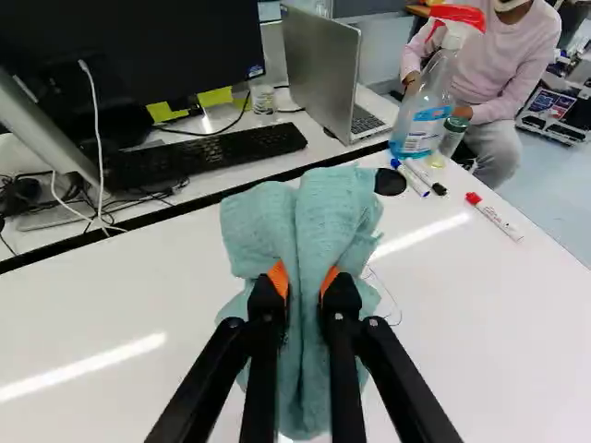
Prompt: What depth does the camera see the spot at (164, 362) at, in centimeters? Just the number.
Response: 28.9

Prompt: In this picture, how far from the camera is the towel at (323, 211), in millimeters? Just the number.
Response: 134

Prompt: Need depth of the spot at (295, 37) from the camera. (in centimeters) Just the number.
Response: 53.2

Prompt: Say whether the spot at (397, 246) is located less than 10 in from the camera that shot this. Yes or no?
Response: no

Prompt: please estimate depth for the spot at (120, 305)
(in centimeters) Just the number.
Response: 33.4

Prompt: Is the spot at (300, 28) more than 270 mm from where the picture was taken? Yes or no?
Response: yes

